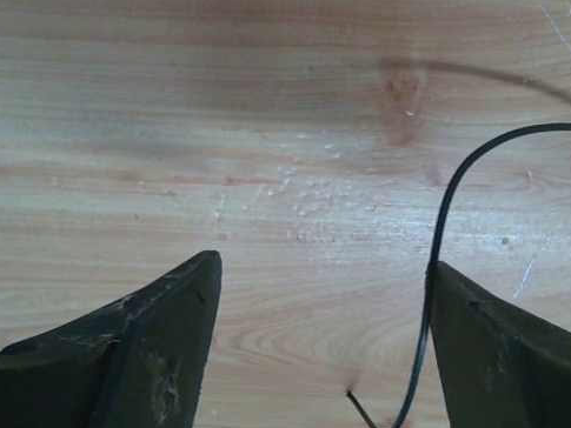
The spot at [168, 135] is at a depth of 16.8 centimeters.
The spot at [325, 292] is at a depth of 19.9 centimeters.
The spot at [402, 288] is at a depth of 19.6 centimeters.
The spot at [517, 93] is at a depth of 15.3 centimeters.
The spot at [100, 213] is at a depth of 18.6 centimeters.
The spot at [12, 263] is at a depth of 20.0 centimeters.
